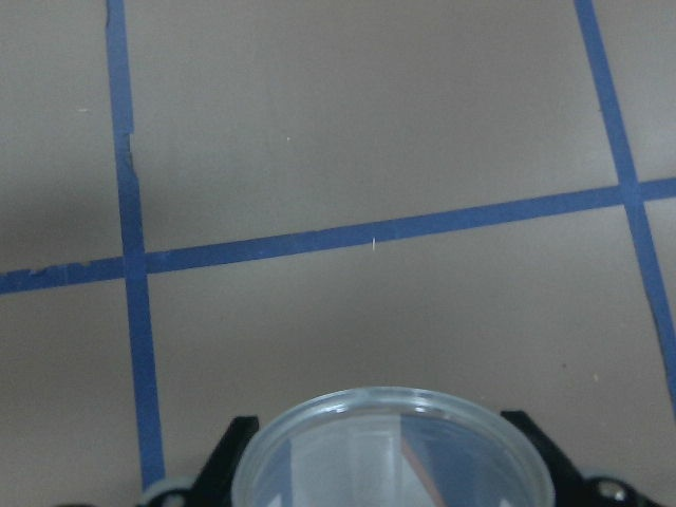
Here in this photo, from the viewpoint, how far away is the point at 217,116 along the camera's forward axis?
0.775 feet

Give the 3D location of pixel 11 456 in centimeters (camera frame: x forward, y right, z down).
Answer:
(20.6, -13.9, 8.5)

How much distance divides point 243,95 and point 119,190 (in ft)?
0.24

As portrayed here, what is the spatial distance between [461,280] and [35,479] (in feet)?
0.67

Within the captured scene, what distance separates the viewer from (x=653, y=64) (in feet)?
0.82

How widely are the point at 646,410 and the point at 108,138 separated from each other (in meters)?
0.28

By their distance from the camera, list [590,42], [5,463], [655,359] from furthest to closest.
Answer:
[590,42]
[655,359]
[5,463]

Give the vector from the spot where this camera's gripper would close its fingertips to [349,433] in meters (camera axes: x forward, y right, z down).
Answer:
(0.068, -0.008, 0.025)

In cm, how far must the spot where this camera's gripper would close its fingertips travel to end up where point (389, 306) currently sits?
7.4

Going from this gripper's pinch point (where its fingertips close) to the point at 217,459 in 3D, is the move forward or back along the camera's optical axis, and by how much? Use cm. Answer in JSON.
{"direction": "back", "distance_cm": 3.8}

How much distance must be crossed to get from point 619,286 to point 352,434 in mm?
144

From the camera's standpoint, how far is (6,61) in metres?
0.23

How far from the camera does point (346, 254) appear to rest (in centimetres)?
22.9

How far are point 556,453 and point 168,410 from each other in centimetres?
15.9

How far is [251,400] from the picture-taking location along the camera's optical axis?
8.50 inches

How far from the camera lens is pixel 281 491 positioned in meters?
0.24

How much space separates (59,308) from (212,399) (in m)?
0.08

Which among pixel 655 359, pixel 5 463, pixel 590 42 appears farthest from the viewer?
pixel 590 42

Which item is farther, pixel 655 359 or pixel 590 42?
pixel 590 42

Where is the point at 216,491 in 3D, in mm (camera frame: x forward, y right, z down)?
(112, -28, 54)

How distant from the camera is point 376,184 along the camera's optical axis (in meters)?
0.23

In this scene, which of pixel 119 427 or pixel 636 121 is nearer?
pixel 119 427

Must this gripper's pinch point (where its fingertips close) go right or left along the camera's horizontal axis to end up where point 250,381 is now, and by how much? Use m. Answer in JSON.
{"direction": "left", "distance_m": 0.051}

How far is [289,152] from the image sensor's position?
9.25 inches

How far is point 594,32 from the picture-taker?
0.828 feet

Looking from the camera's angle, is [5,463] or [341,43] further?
[341,43]

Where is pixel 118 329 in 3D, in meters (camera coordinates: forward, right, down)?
(0.218, -0.098, 0.033)
